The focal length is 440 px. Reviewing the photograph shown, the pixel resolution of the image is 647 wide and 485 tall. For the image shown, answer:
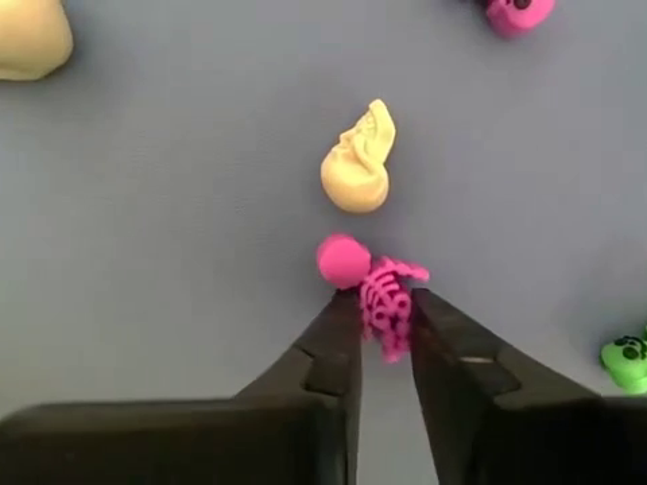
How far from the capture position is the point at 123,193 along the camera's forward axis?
0.350ft

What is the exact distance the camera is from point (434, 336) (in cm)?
8.2

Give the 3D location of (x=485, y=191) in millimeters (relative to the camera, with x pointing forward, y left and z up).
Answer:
(108, -41, 13)

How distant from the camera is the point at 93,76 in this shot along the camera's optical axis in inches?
4.02

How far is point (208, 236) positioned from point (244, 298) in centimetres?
1.8

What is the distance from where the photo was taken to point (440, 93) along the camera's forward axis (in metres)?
0.104

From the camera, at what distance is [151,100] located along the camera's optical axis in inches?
4.07

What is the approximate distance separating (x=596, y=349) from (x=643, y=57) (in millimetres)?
75

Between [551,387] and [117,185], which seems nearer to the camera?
[551,387]

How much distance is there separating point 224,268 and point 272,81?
46mm

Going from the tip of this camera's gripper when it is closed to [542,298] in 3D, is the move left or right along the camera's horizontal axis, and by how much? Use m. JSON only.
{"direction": "right", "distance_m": 0.043}

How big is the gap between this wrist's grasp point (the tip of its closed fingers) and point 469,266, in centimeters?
2.6

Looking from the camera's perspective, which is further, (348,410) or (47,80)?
(47,80)

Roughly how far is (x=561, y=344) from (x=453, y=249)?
0.132 ft

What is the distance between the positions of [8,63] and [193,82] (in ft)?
0.116

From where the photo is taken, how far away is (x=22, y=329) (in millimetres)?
112

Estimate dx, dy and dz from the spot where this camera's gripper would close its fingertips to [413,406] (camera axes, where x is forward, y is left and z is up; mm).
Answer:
(9, -10, -26)

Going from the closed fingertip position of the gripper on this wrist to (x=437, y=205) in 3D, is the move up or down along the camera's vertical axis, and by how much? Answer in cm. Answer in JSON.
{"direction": "up", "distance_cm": 2.7}

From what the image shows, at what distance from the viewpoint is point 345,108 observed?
104 millimetres

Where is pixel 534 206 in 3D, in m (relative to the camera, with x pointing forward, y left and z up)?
(0.109, -0.053, 0.009)

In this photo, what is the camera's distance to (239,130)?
0.344ft

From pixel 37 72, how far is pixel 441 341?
0.099 m

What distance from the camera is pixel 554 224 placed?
11.0 centimetres

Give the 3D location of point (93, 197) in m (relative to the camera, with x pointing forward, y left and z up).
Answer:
(0.107, 0.055, 0.011)

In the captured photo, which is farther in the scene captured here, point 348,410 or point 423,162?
point 423,162
